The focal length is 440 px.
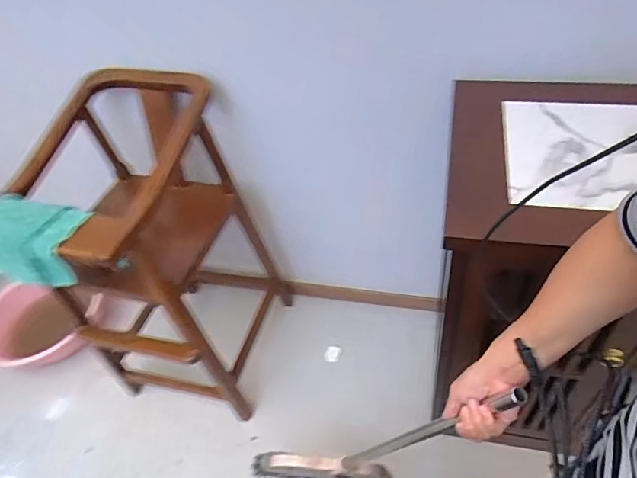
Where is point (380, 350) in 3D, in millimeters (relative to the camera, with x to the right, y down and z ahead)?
(200, 349, 1377)

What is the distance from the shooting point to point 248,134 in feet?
3.572

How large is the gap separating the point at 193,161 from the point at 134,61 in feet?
0.920

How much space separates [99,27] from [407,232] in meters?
0.910

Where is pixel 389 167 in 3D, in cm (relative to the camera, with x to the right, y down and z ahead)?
(18.0, -17.8, 107.2)

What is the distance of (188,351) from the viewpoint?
1102 mm

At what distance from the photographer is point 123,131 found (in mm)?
1130

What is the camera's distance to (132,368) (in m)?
1.309

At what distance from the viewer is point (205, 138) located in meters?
0.990

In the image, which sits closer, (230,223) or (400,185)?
(400,185)

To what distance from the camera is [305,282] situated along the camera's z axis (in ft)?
4.817

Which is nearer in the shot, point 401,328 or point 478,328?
point 478,328

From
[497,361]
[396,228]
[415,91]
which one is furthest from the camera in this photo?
[396,228]

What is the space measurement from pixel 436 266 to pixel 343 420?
53.4 cm

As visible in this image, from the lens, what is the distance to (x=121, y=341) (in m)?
1.106

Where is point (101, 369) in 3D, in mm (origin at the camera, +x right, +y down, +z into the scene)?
(-690, 418, 1498)

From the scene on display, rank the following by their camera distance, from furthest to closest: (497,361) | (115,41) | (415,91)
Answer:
(115,41)
(415,91)
(497,361)

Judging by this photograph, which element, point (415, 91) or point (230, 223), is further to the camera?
point (230, 223)

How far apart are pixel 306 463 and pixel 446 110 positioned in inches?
31.12

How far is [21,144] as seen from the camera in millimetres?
1387

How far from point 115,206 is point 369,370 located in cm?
87.5

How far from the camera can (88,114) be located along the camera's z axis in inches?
43.39

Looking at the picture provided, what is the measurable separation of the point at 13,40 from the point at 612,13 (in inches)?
51.79
